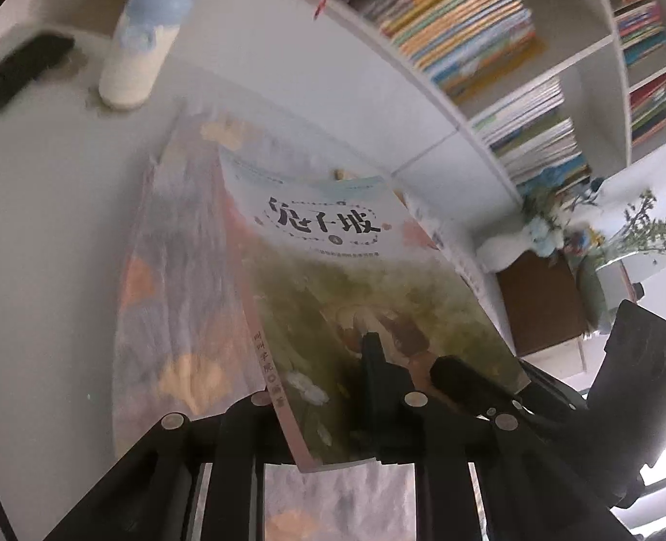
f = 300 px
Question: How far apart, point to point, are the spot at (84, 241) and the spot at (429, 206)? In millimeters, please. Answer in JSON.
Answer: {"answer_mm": 628}

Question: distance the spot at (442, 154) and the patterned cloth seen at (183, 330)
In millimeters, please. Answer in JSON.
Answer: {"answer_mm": 525}

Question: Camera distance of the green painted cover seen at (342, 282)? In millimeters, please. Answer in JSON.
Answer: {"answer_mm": 143}

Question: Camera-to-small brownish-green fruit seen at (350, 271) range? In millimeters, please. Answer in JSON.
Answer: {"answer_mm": null}

